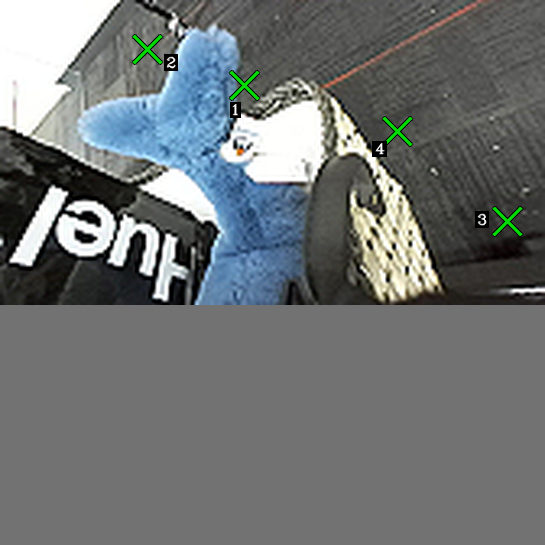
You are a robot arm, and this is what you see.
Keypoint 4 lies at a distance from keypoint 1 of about 53.1 cm.
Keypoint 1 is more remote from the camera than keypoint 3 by 45.3 cm.
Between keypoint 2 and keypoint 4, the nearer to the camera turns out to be keypoint 4.
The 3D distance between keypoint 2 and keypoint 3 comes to 152.7 cm.
